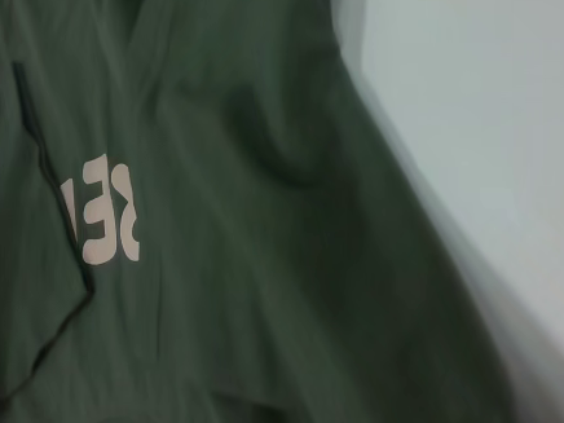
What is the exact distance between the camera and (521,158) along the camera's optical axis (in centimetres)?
21.8

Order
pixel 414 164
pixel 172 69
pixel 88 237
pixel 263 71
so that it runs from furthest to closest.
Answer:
pixel 88 237
pixel 172 69
pixel 263 71
pixel 414 164

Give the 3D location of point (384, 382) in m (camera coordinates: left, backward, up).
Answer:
(-0.029, -0.227, -0.049)

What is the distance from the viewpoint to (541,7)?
21.7 cm

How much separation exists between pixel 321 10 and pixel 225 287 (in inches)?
4.16

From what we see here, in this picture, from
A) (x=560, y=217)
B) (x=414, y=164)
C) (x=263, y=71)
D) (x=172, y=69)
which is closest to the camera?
(x=560, y=217)

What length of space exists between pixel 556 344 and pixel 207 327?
137 mm

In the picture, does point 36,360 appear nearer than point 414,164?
No

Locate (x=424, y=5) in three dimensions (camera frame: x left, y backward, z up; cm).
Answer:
(-4.5, -24.7, 6.5)

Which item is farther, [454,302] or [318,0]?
[318,0]

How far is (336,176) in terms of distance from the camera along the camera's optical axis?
256 millimetres

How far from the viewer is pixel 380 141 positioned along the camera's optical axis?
9.92 inches

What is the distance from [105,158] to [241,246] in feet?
0.462

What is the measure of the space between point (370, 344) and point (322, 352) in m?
0.017

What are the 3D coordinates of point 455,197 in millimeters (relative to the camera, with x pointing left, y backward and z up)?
(-51, -233, 4)

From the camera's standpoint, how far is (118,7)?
36.5cm

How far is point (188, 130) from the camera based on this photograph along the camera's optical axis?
31.4cm

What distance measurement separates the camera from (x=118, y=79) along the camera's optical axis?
36.8 cm

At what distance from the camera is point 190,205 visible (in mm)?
312

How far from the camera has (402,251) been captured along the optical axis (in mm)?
237

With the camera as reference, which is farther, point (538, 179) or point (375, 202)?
point (375, 202)

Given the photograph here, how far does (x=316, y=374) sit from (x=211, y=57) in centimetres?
13.7

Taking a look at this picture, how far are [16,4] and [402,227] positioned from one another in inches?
14.16
